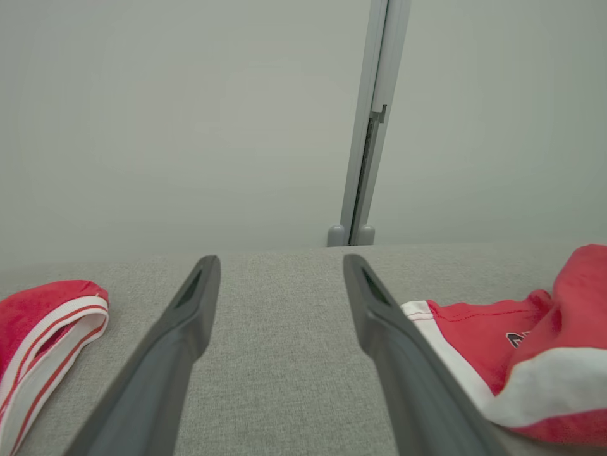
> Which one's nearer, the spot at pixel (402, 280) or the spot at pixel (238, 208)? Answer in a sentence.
That would be the spot at pixel (402, 280).
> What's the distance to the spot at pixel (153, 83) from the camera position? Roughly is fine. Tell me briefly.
About 534mm from the camera.
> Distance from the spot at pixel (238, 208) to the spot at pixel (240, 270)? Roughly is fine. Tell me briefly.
358mm
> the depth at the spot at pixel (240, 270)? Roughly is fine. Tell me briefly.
About 332mm from the camera.
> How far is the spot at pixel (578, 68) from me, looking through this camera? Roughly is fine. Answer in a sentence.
It's about 654mm away.
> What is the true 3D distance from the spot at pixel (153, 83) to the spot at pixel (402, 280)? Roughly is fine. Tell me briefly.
Around 520mm.
